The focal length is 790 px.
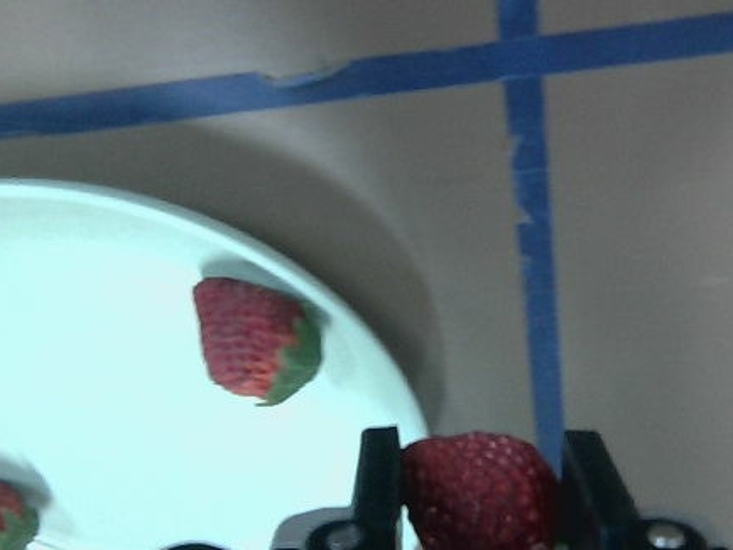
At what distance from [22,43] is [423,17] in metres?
0.094

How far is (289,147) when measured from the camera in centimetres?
20.2

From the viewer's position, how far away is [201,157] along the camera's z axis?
0.675 feet

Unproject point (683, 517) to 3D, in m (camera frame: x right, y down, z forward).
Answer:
(0.115, 0.088, 0.279)

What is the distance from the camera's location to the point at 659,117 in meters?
0.191

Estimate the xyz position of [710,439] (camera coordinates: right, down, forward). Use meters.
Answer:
(0.114, 0.055, 0.255)

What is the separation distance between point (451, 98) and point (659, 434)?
0.138 metres

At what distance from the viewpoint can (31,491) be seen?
0.917ft

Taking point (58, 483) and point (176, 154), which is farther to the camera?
point (58, 483)

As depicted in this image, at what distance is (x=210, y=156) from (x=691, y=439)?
17.8 centimetres

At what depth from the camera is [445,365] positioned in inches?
9.54

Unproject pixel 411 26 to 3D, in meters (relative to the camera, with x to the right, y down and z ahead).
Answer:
(0.010, -0.058, 0.183)

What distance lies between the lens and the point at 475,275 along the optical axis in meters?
0.222

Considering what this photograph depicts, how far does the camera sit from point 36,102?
20.0 cm

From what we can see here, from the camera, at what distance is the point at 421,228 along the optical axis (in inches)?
8.43

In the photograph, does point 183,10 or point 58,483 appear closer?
point 183,10

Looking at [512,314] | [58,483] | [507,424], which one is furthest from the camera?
[58,483]

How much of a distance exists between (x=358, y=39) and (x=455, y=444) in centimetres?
9.7

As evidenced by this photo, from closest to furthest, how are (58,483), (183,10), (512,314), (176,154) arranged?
(183,10) < (176,154) < (512,314) < (58,483)

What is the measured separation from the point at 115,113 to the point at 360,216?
0.216 feet

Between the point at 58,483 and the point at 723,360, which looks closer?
the point at 723,360

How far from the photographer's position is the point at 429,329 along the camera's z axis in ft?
0.769

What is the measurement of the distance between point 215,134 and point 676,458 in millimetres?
183
